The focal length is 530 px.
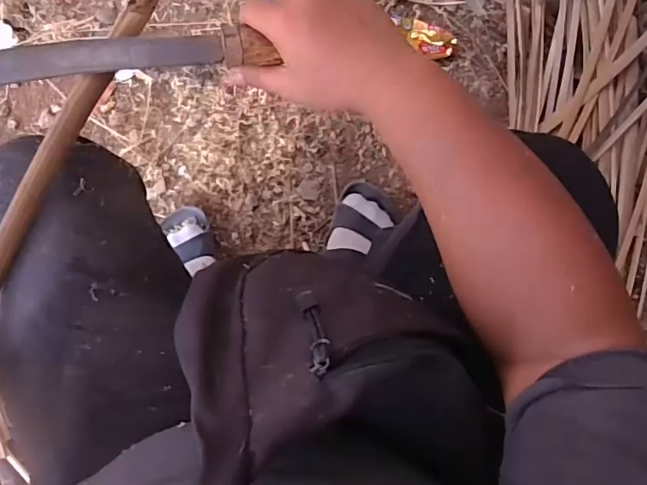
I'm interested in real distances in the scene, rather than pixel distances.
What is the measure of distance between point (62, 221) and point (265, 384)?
209 millimetres

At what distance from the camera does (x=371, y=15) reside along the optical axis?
0.347 m

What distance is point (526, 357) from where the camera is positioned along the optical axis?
0.311m

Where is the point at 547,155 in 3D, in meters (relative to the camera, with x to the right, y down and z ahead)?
(0.170, -0.060, 0.365)

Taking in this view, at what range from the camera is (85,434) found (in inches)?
14.66

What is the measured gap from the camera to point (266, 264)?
35.4 cm

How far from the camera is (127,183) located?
0.416 metres

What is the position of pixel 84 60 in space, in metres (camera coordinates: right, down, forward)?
(-0.177, -0.143, 0.361)

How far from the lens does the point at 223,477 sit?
8.56 inches

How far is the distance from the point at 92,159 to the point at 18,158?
0.201 ft

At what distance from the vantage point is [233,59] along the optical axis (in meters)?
0.382

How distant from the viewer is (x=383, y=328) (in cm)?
29.4

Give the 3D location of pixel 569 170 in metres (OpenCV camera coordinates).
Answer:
(0.197, -0.052, 0.379)

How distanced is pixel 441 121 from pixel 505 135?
4.4 cm

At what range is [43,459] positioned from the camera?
0.373m

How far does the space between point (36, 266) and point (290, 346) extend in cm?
20.6
